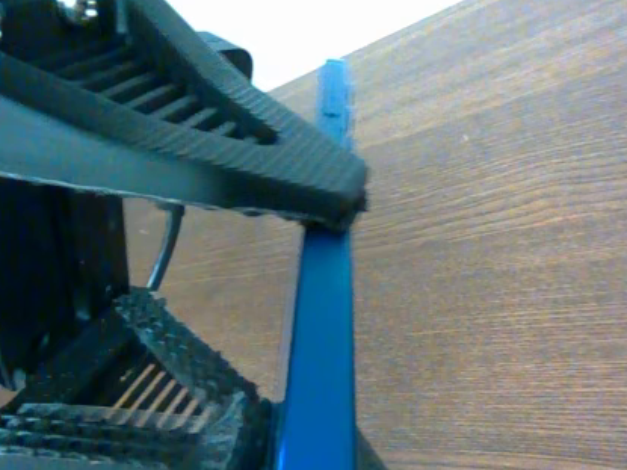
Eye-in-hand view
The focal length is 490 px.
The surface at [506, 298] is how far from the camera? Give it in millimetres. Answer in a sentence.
The surface at [506, 298] sits 276 mm from the camera.
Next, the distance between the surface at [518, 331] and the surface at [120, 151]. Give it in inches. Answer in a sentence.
Going straight from the surface at [518, 331] to the surface at [120, 151] covers 9.6 in.
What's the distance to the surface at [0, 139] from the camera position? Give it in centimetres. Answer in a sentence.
The surface at [0, 139] appears at a camera distance of 6.5 cm.
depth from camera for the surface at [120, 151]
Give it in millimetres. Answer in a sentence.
The surface at [120, 151] has a depth from the camera of 68 mm.
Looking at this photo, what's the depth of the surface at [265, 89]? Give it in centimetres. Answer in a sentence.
Relative to the camera, the surface at [265, 89] sits at a depth of 56.9 cm.
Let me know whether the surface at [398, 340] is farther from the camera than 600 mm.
No
